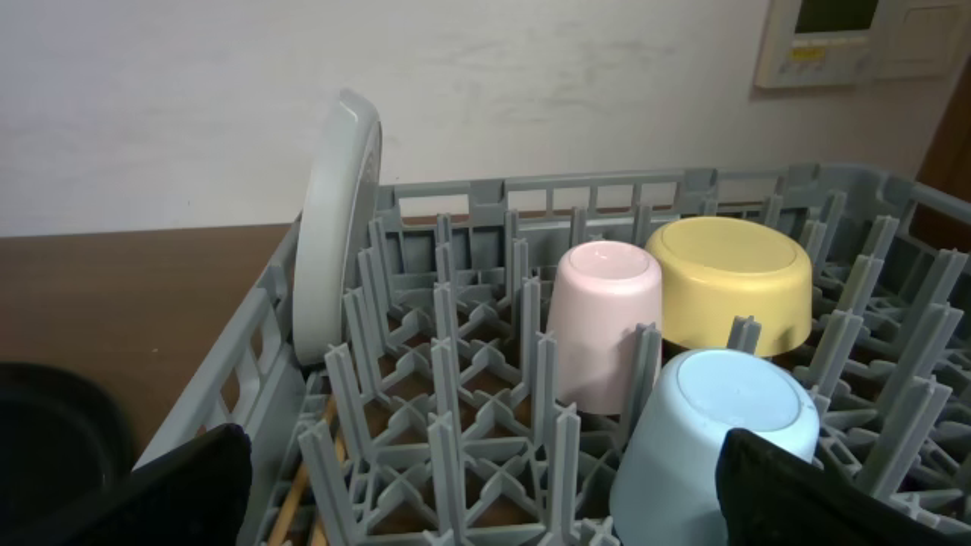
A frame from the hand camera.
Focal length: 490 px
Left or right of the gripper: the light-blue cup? right
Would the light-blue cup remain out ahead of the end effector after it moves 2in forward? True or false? true
